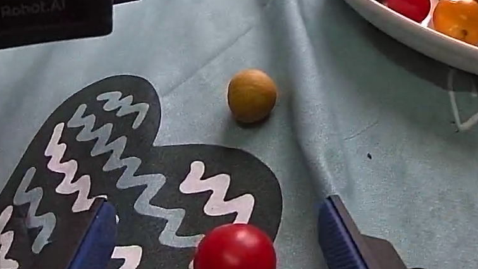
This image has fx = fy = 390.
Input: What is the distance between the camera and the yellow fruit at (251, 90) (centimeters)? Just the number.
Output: 19.5
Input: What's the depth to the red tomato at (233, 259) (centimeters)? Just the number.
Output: 12.2
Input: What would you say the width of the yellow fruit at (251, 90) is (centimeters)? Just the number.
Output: 2.5
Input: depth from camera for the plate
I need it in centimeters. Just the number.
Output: 19.2
